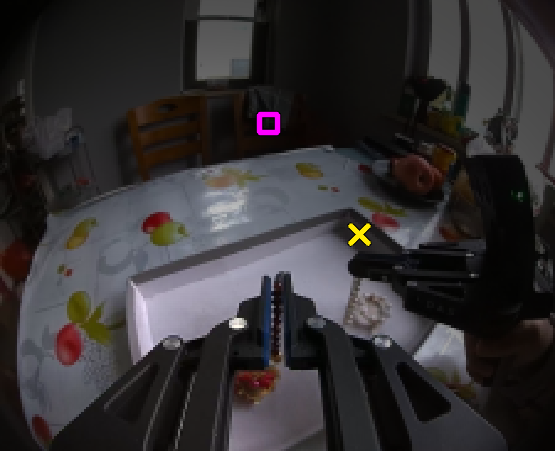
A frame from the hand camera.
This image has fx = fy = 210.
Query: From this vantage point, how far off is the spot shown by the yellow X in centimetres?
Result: Approx. 28.8 cm.
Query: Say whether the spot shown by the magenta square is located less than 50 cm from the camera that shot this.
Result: No.
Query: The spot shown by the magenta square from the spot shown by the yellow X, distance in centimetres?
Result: Approx. 94.0 cm.
